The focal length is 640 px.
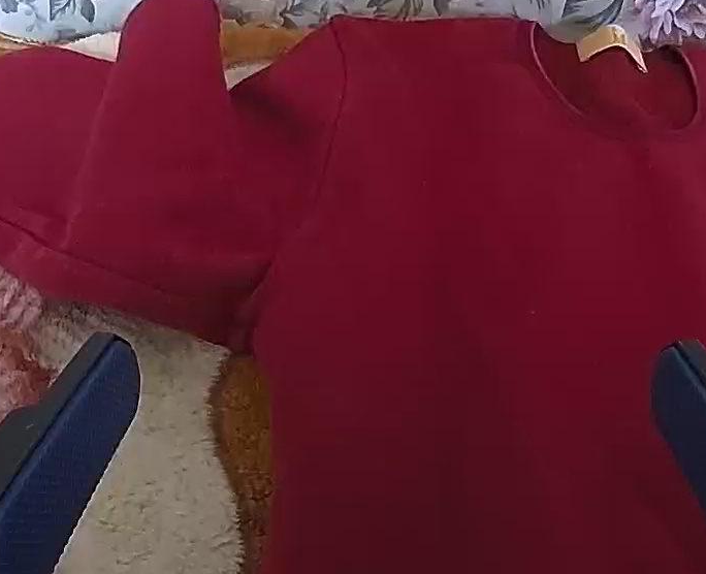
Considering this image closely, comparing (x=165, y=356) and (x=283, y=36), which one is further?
(x=283, y=36)

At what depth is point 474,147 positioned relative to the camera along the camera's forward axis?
0.267 metres

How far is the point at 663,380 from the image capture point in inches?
4.13

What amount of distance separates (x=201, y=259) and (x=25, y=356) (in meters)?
0.082

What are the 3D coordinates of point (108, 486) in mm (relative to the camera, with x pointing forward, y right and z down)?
(187, -77, 66)

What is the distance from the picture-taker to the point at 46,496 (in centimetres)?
8.2

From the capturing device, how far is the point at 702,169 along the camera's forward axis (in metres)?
0.256

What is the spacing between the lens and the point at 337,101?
26.6 cm

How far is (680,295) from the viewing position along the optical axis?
212mm

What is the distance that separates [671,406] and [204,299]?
149mm

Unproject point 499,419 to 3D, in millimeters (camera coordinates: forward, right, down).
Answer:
(186, 43, 41)

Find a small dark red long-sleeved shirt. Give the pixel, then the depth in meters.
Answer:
[557,245], 0.231 meters

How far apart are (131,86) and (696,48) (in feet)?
1.044

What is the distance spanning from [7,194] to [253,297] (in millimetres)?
132

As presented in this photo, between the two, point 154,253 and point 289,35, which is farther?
point 289,35

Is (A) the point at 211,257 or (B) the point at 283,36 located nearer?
(A) the point at 211,257

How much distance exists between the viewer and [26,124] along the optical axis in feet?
0.891

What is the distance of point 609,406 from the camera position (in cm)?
18.8
